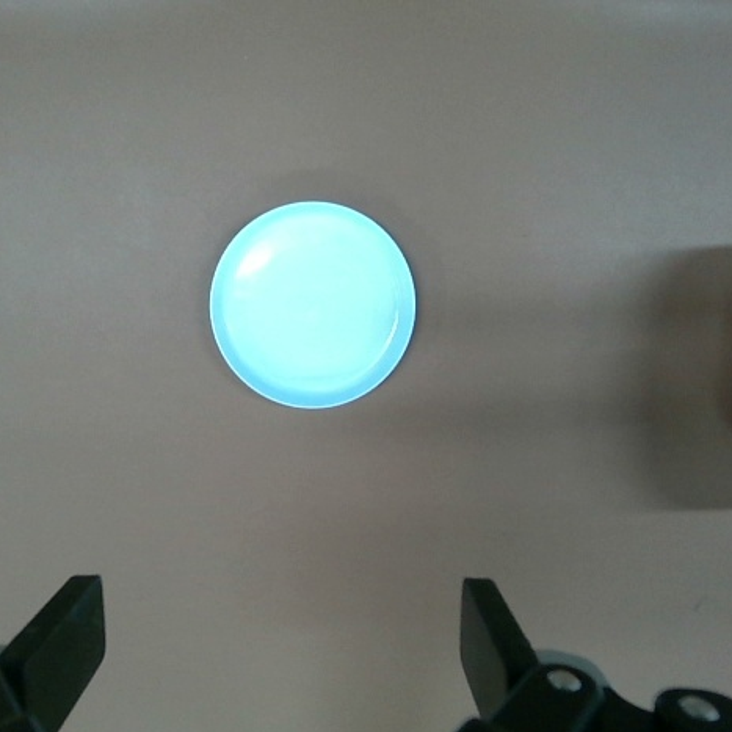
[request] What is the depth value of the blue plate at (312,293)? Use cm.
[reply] Roughly 56.0 cm.
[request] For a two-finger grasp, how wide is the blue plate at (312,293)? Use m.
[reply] Roughly 0.186 m.
